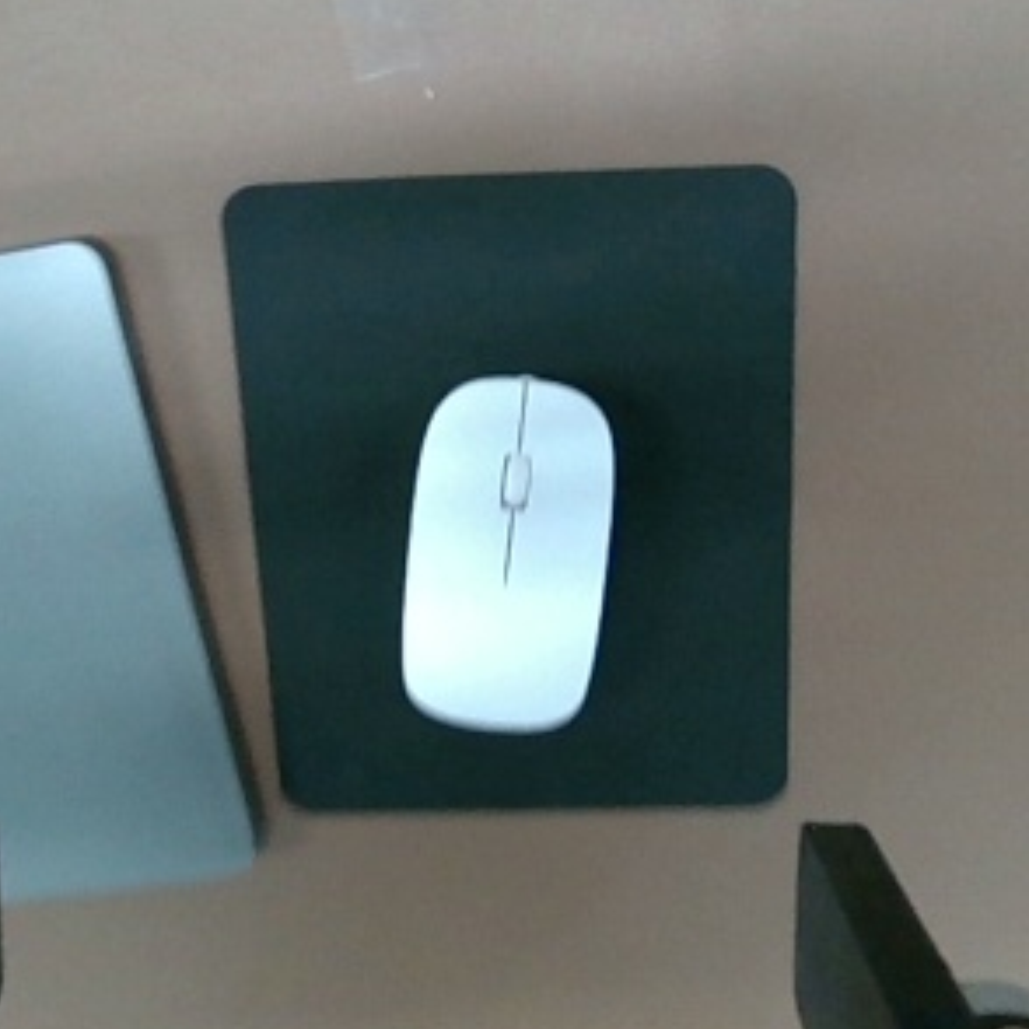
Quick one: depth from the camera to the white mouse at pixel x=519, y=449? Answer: 0.391 m
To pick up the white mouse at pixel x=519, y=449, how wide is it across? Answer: 0.057 m
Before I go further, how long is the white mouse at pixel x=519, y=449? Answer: 0.111 m
